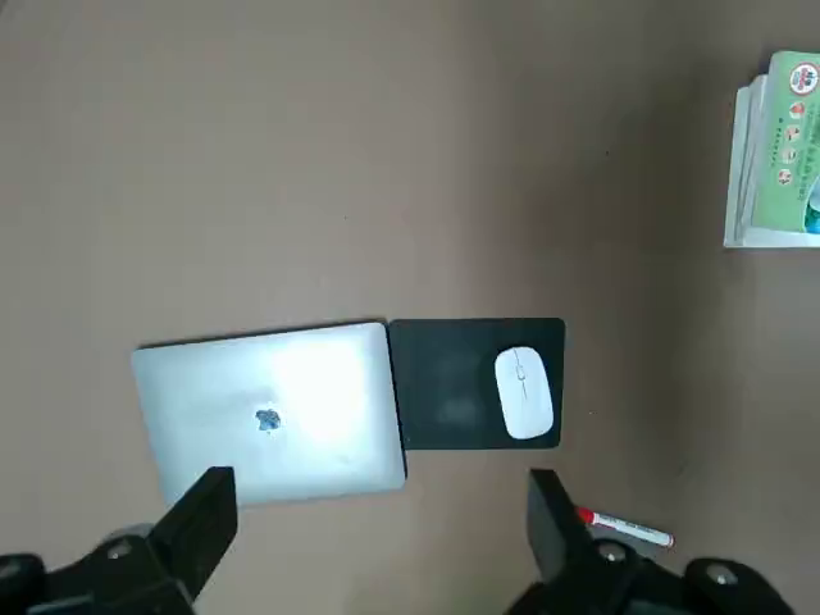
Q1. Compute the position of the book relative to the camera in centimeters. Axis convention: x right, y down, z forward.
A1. [37.6, -12.4, 51.3]

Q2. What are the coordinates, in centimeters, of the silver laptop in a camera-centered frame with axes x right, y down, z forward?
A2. [-14.4, 11.3, 59.4]

